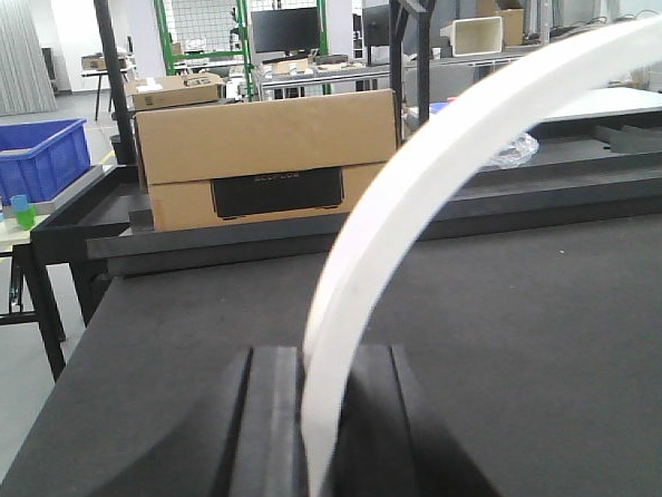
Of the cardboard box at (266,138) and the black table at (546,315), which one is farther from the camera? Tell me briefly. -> The cardboard box is the more distant one.
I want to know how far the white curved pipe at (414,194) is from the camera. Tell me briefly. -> It's about 0.084 m away.
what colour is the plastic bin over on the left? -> the bin is blue.
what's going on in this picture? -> it's a view over a dark tabletop in a workshop or lab-like room, with a pale curved thing close to the camera and boxes, shelves and screens behind.
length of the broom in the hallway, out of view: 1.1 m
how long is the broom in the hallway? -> the broom is 1.1 m long.
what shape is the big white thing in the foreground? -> a long curved arc
